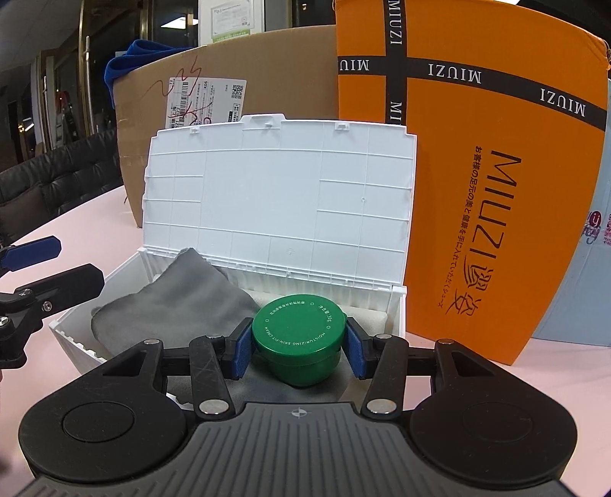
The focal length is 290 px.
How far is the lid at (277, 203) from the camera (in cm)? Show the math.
True size ≈ 10.4 cm
Opposite edges: (271, 273), (285, 119)
Apparent size = √((285 − 271)² + (273 − 119)²) = 155 px
Distance from the camera = focal length × true size / apparent size = 290 × 10.4 / 155 = 19.5 cm
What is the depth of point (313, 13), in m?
2.341
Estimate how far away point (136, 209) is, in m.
0.454
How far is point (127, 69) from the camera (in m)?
0.317
